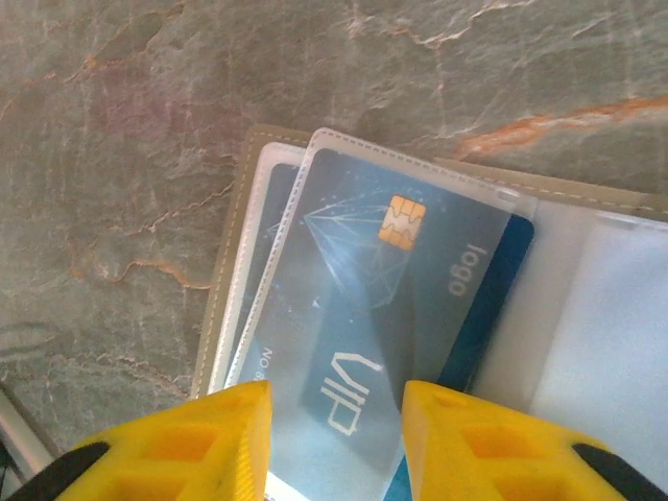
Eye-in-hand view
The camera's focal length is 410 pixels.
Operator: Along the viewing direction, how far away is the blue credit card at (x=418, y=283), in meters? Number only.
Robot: 0.093
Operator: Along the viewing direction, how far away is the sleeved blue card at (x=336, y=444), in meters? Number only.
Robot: 0.103
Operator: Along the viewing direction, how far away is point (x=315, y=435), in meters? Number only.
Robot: 0.106
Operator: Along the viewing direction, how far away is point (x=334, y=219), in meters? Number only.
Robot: 0.102
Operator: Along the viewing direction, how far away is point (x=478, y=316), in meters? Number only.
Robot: 0.087
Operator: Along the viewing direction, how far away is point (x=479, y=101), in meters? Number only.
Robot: 0.096
